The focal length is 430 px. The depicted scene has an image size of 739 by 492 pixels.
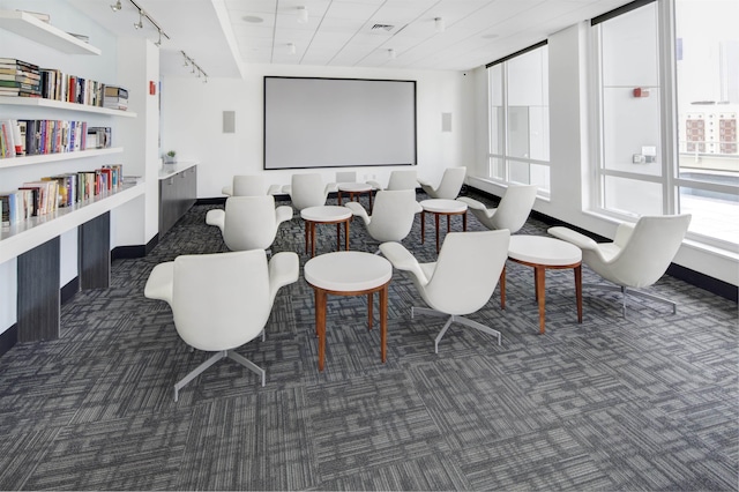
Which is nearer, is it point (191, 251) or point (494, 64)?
point (191, 251)

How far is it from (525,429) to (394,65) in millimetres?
8620

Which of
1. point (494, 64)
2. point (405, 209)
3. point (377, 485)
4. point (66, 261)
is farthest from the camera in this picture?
point (494, 64)

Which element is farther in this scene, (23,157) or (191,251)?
(191,251)

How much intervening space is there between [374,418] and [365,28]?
5.75 metres

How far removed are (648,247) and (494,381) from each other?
1594 millimetres

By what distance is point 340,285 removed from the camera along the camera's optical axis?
253 cm

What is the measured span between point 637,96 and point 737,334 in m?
3.32

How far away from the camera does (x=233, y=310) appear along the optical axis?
2.27m

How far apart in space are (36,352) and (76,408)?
903 millimetres

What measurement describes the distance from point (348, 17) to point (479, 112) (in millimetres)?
5129

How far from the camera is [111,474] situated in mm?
1781

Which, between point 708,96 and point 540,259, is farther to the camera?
point 708,96

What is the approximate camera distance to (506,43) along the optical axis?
7242 mm

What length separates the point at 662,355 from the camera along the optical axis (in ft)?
9.09

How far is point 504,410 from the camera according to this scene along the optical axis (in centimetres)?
222

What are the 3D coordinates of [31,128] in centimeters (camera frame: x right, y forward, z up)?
(-221, 284, 77)

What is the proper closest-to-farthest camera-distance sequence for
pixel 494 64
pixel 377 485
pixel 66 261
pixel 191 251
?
pixel 377 485
pixel 66 261
pixel 191 251
pixel 494 64

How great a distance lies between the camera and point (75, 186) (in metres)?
3.52

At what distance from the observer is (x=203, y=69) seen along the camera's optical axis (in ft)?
26.0

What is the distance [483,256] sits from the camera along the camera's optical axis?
2.68m

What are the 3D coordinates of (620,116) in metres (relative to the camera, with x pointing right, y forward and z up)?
(3.26, 5.62, 1.69)

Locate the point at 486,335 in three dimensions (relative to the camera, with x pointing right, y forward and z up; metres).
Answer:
(0.84, 3.09, -0.64)
